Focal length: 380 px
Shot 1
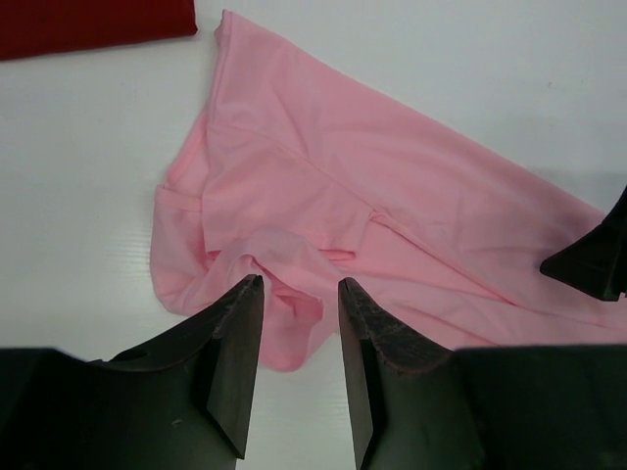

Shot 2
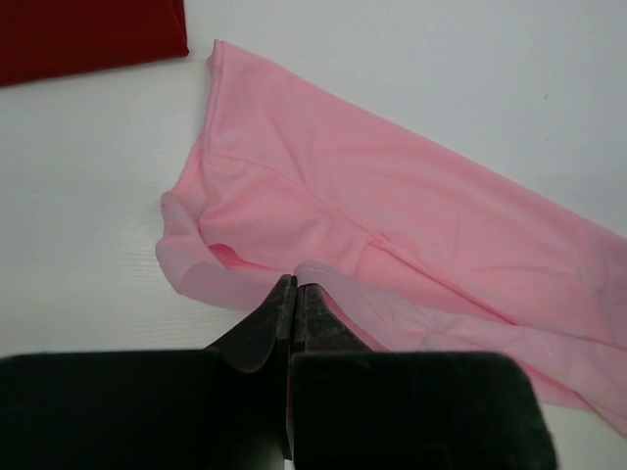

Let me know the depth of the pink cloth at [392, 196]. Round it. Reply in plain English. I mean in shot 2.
Looking through the camera, the pink cloth at [392, 196] is about 38 cm away.
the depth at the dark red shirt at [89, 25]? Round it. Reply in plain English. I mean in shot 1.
Measured from the camera, the dark red shirt at [89, 25] is 34 cm away.
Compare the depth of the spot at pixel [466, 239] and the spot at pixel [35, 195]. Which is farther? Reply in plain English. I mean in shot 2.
Of the pair the spot at pixel [466, 239] and the spot at pixel [35, 195], the one farther out is the spot at pixel [466, 239].
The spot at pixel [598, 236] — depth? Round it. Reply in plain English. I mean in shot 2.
The range from the camera to the spot at pixel [598, 236] is 42 cm.
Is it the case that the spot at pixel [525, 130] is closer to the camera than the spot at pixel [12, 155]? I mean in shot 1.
no
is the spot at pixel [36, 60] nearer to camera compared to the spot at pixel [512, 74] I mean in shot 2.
yes
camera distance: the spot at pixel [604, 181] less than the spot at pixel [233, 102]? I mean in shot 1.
no
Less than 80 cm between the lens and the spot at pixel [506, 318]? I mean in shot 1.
yes
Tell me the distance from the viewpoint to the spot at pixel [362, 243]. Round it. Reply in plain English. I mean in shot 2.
In camera coordinates, the spot at pixel [362, 243] has a depth of 37 cm.
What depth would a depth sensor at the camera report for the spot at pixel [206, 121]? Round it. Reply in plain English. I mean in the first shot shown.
The distance from the camera to the spot at pixel [206, 121] is 35 cm.
